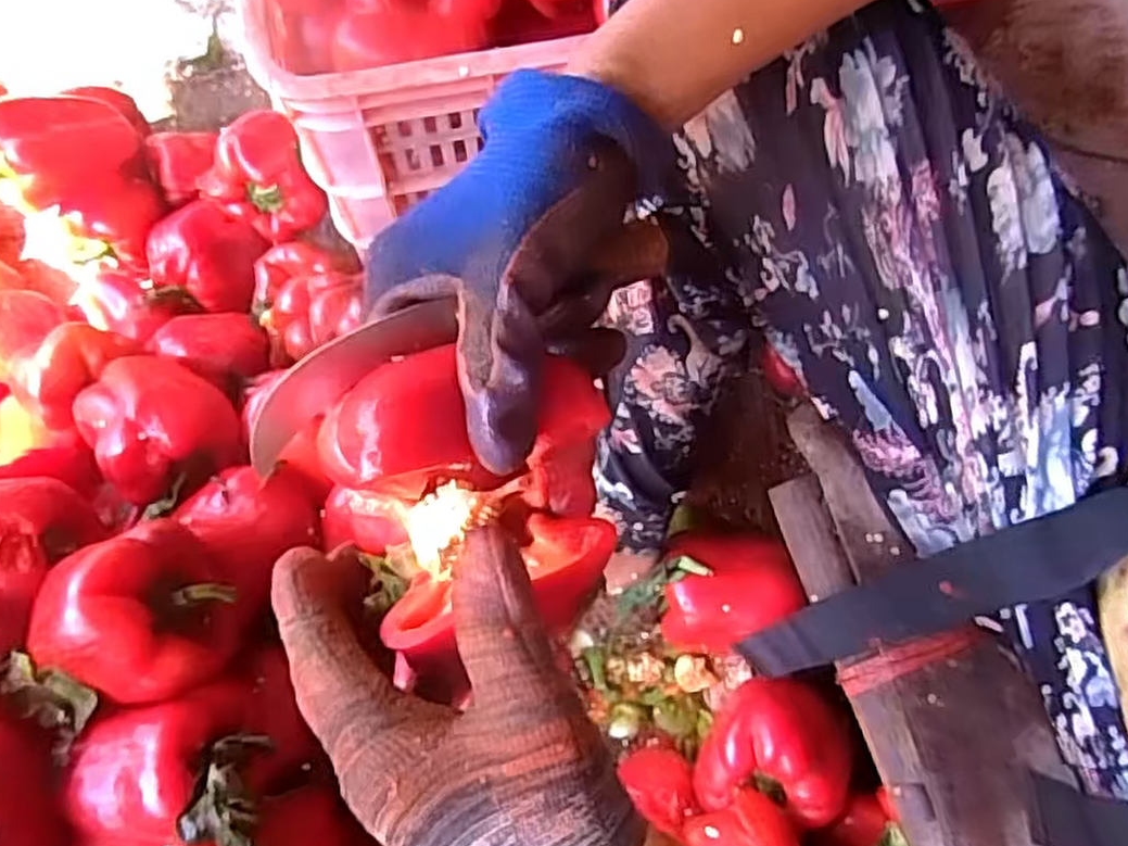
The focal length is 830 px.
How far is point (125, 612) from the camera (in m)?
0.413
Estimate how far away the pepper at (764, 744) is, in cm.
54.5
